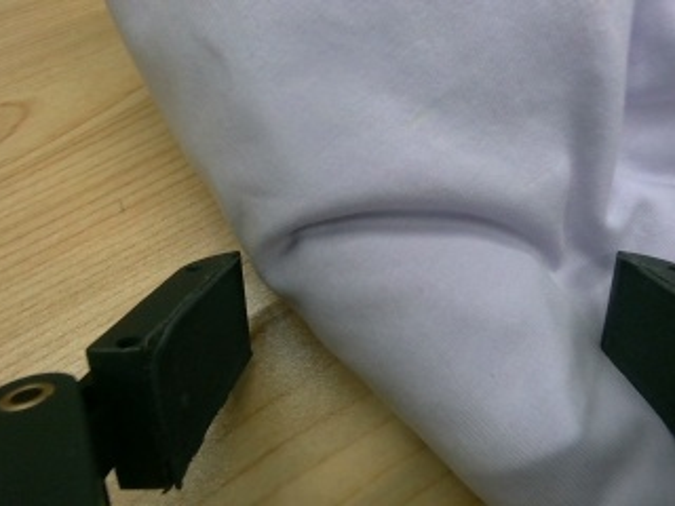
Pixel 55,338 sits 10.7 centimeters from the camera.
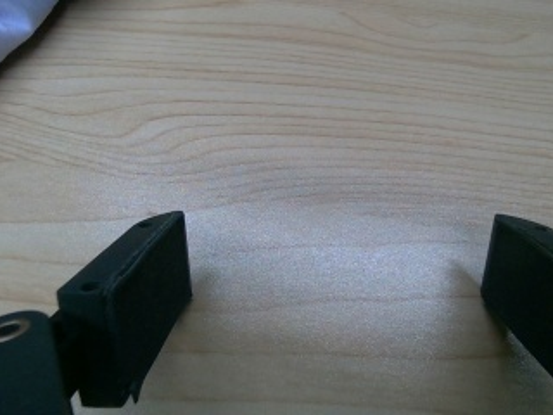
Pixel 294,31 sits 15.2 centimeters from the camera.
